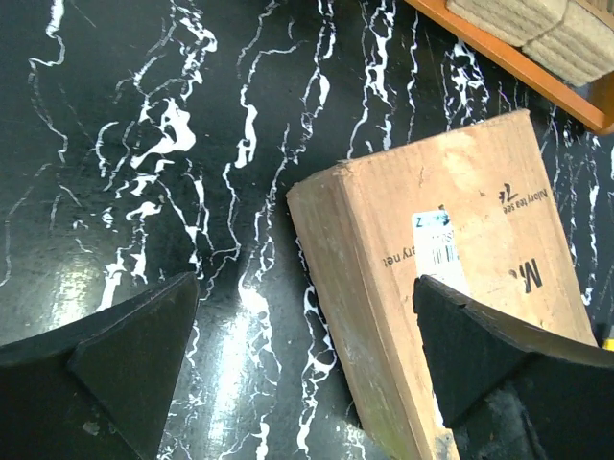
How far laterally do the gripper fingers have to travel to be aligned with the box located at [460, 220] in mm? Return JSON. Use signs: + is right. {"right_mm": 98}
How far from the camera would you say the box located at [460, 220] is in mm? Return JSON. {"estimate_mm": 236}
